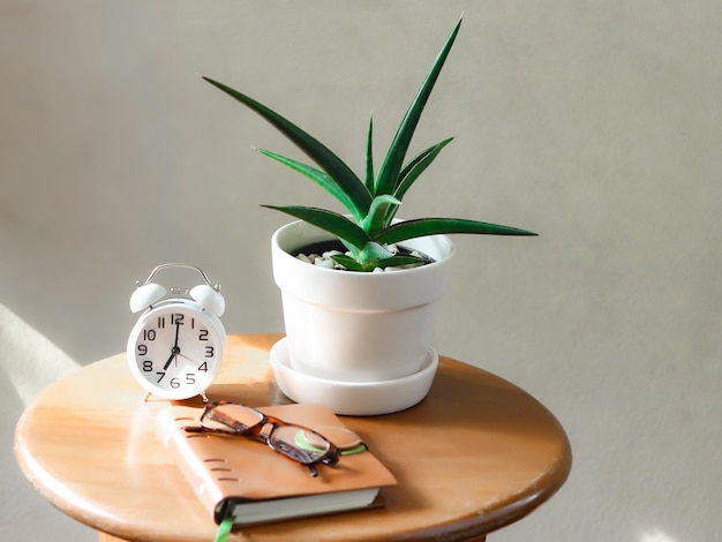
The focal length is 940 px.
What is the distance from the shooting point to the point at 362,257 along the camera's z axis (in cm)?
117

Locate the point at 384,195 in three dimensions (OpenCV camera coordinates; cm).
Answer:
(3, -9, 113)

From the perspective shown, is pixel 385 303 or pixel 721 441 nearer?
pixel 385 303

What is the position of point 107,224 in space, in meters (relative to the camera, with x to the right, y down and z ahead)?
(-0.50, -0.09, 1.86)

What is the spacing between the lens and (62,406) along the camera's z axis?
45.4 inches

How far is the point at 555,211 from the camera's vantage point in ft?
6.19

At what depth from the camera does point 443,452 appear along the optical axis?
3.53 feet

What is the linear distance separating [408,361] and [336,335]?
0.10 m

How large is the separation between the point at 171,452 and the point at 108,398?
0.59ft

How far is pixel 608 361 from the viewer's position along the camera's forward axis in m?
1.93

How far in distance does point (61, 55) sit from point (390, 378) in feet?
3.36

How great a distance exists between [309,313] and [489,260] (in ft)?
2.75

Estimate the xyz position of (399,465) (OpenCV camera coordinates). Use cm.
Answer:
(4, 21, 104)

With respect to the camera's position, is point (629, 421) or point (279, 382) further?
point (629, 421)

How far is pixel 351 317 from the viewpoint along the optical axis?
1137 mm

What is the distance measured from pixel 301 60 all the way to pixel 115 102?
14.6 inches

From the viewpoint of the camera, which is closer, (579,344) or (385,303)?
(385,303)

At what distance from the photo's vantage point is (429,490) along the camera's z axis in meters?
0.99

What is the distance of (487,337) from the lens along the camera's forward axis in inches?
77.0

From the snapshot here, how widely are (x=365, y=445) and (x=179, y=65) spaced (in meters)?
1.07

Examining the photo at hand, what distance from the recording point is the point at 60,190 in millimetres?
1833
